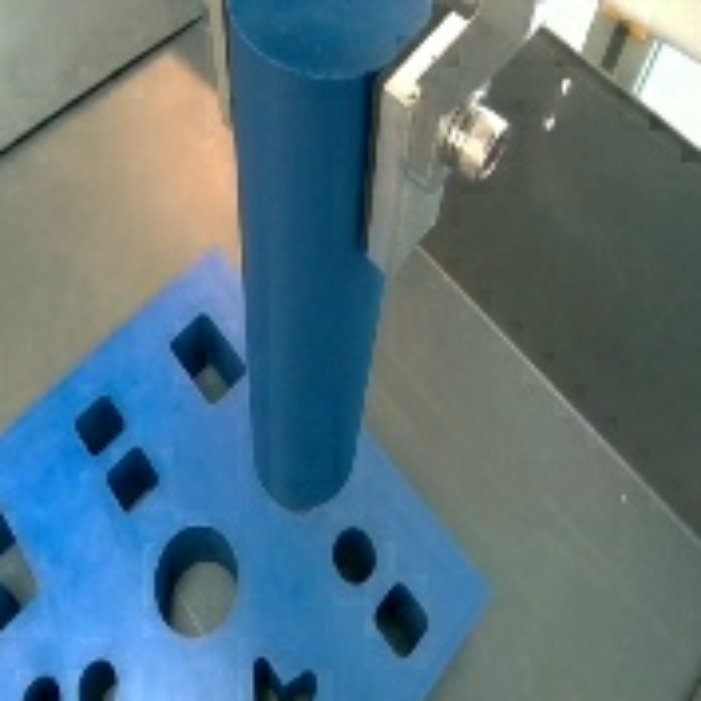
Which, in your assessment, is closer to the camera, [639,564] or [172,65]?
[639,564]

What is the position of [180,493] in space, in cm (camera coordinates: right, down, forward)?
(-9.3, 5.8, 33.5)

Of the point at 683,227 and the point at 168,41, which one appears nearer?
the point at 683,227

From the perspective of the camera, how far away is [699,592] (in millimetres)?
405

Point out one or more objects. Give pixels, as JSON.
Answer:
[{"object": "cylinder", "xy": [302, 259]}]

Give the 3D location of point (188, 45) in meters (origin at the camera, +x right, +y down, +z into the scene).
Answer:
(-0.152, -0.214, 0.552)

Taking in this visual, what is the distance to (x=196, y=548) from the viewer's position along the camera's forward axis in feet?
1.132

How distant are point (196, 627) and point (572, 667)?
21.6cm

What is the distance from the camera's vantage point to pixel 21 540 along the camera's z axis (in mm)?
313

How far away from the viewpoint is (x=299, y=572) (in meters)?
0.328

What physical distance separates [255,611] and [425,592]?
0.088 m

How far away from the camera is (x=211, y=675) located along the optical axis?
0.994 feet

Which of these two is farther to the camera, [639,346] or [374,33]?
[639,346]

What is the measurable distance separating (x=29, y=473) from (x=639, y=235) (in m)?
0.349

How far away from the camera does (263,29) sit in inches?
4.28

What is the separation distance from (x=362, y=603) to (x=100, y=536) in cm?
13.9

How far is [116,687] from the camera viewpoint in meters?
0.317

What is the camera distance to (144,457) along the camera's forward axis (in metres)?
0.344
